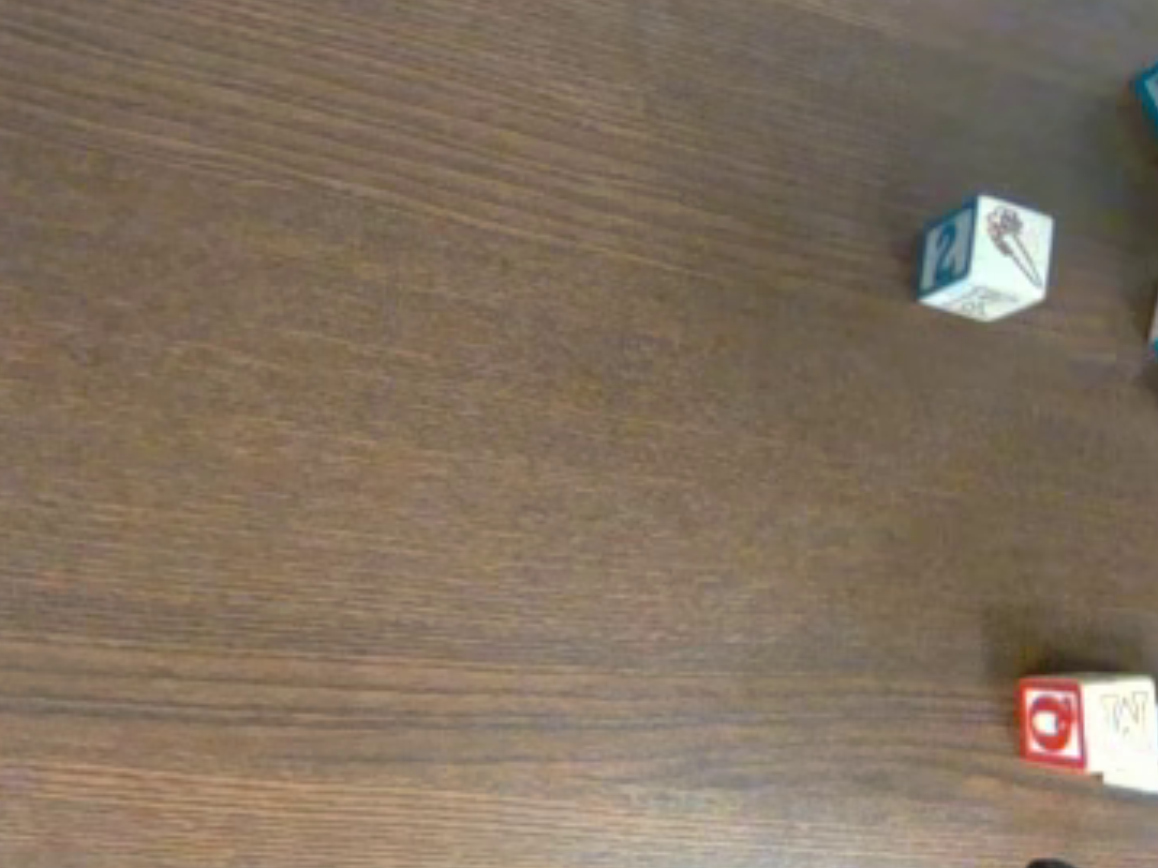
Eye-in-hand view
In the robot's view, is the cube @ (989,245) wider than 7.1 centimeters? Answer: no
right or left: to end up in the horizontal centre of the frame, which way does the cube @ (989,245) move? Answer: left
